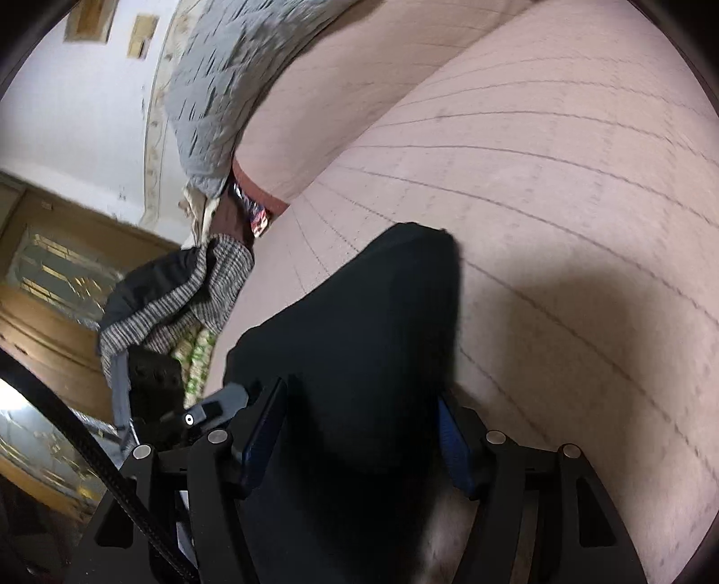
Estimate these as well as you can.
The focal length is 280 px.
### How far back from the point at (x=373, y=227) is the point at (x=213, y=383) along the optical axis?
334 mm

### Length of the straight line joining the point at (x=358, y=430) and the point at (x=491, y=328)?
68 mm

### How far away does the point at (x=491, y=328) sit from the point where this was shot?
103 mm

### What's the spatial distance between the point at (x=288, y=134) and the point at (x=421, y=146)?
336 mm

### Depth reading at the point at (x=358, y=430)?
104 mm

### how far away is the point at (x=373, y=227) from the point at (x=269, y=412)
161 mm

